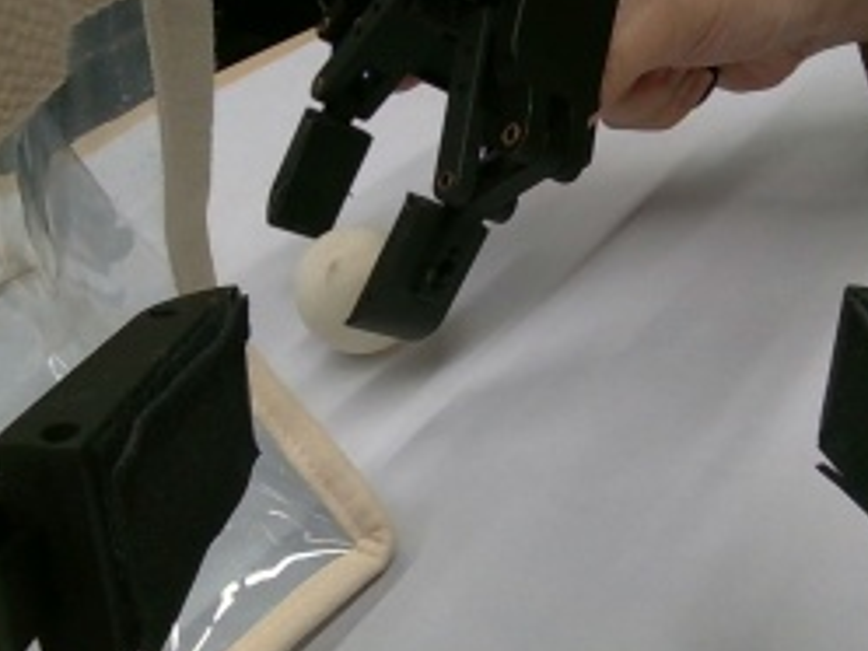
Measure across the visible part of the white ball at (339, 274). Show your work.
True span ≈ 3.6 cm
Endpoints: (334, 233), (350, 351)
Span in the image = √((350 - 334)² + (351 - 233)²) = 119 px
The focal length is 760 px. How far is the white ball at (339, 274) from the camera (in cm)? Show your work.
Distance = focal length · true span / span in the image = 760 · 3.6 / 119 = 23.0 cm
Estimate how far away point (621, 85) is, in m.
0.22
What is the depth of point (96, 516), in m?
0.07
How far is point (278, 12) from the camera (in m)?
1.83
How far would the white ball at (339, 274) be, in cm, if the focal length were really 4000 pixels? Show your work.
Distance = focal length · true span / span in the image = 4000 · 3.6 / 119 = 121.0 cm
